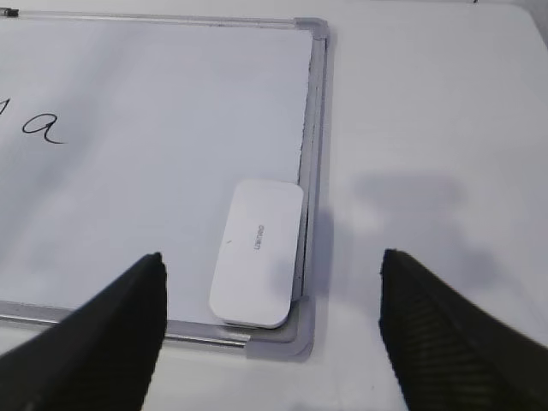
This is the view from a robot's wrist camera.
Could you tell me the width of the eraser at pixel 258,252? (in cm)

6.1 cm.

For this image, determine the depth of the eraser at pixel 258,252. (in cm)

33.2 cm.

